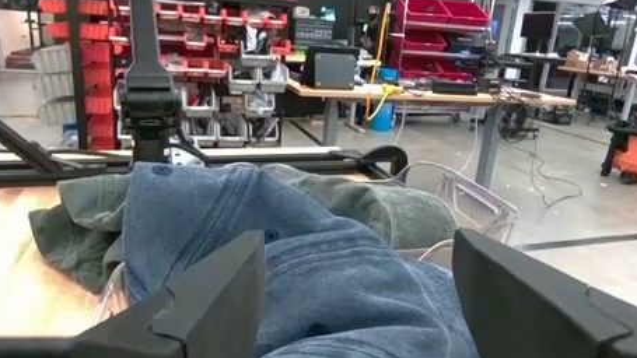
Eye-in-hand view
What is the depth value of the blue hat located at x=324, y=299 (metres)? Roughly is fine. 0.24 m
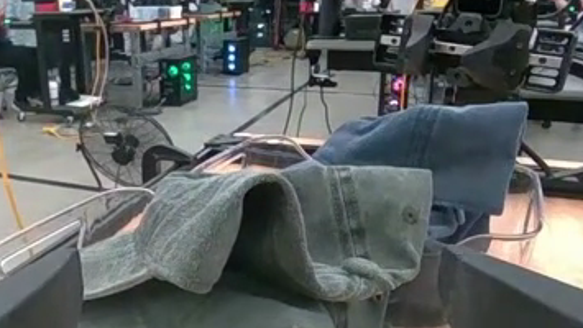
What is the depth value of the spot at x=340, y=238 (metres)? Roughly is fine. 0.26 m
